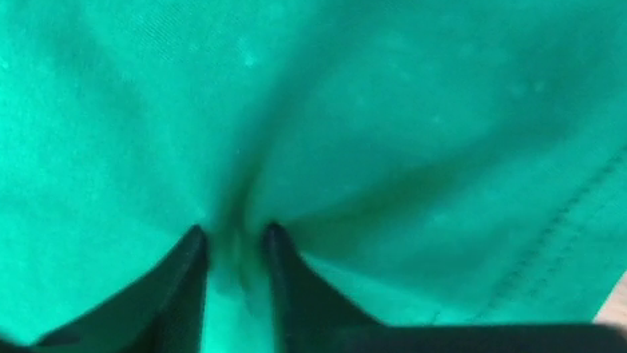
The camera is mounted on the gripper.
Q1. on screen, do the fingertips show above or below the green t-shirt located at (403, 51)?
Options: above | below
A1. below

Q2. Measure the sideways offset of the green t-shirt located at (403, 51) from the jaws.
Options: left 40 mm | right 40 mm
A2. right 40 mm

